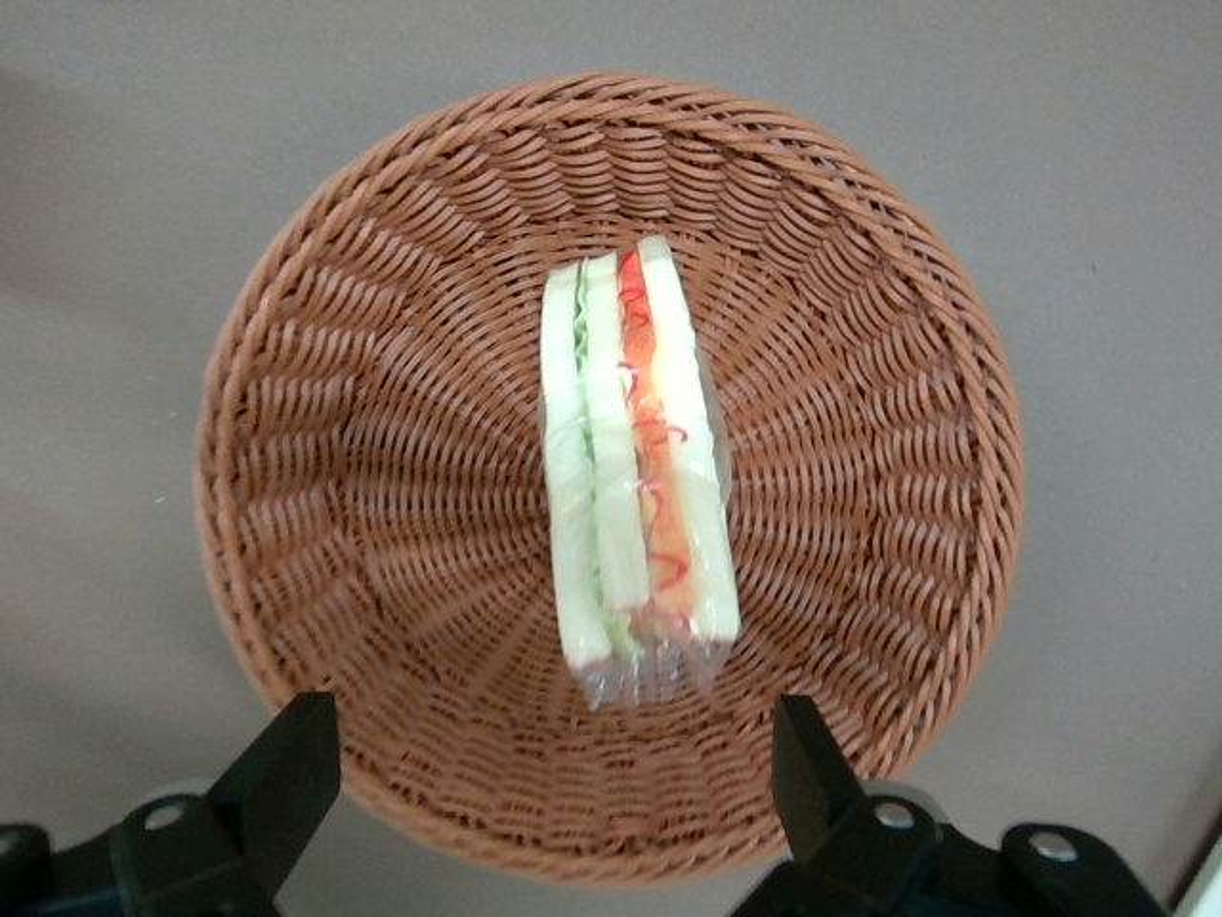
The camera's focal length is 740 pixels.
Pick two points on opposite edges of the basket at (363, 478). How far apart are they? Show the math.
Physical span ≈ 29.0 cm
Edges: (267, 700), (950, 255)
Span in pixels = √((950 − 267)² + (700 − 255)²) = 815 px
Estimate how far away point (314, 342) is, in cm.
27.4
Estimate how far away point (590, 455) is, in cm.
21.5
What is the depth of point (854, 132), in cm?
29.1
